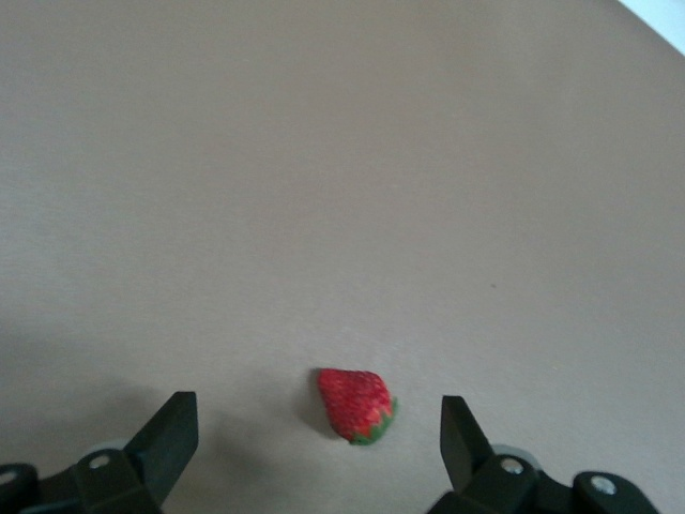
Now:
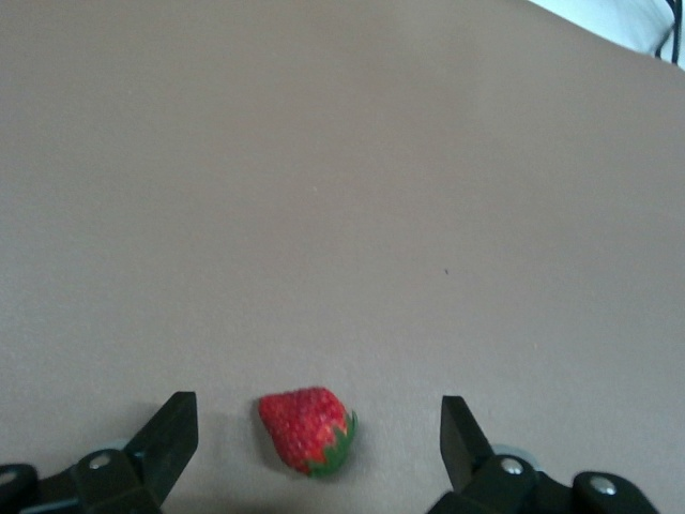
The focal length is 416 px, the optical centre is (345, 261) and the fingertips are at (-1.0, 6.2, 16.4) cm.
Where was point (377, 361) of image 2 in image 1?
[418, 355]
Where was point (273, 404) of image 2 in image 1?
[332, 379]
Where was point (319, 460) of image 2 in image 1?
[364, 435]
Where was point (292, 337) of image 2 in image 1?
[352, 320]
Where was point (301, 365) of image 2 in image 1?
[356, 347]
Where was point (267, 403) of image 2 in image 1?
[326, 376]
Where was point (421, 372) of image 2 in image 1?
[452, 371]
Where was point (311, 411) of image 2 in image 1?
[366, 394]
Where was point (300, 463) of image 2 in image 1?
[347, 432]
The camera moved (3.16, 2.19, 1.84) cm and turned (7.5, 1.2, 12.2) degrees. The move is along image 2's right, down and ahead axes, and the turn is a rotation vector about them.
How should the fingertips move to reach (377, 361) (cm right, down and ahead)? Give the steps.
Match in image 1: (418, 355)
Lens distortion: small
Corrected for the turn = (418, 355) rotated by (-7.5, -1.2, -12.2) degrees = (436, 396)
Disparity in x = 436 - 377 = 59 px
Pixels from centre = 436 - 345 = 91 px
Depth = (focal length * move right - pixels from centre * move ahead) / disparity = (416 * 3.16 - 91 * 1.84) / 59 = (1314.56 - 167.44) / 59 = 1147.12 / 59 = 19.4 cm
Right of the camera = (x - centre x) * depth / focal length = (377 - 345) * 19.4 / 416 = 1.5 cm
Down from the camera = (y - centre y) * depth / focal length = (361 - 261) * 19.4 / 416 = 4.7 cm
Offset = (right, down, depth) - fingertips = (1.5, 4.7, 19.4) - (-1.0, 6.2, 16.4) = (2.5, -1.5, 3.0) cm
Would the fingertips close on that exact spot? no
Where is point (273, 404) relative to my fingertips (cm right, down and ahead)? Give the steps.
Match in image 1: (332, 379)
Lens distortion: small
Corrected for the turn = (332, 379) rotated by (-7.5, -1.2, -12.2) degrees = (355, 441)
Disparity in x = 355 - 273 = 82 px
Pixels from centre = 355 - 345 = 10 px
Depth = (focal length * move right - pixels from centre * move ahead) / disparity = (416 * 3.16 - 10 * 1.84) / 82 = (1314.56 - 18.4) / 82 = 1296.16 / 82 = 15.8 cm
Right of the camera = (x - centre x) * depth / focal length = (273 - 345) * 15.8 / 416 = -2.7 cm
Down from the camera = (y - centre y) * depth / focal length = (404 - 261) * 15.8 / 416 = 5.4 cm
Offset = (right, down, depth) - fingertips = (-2.7, 5.4, 15.8) - (-1.0, 6.2, 16.4) = (-1.7, -0.8, -0.6) cm
Would the fingertips close on that exact spot? yes
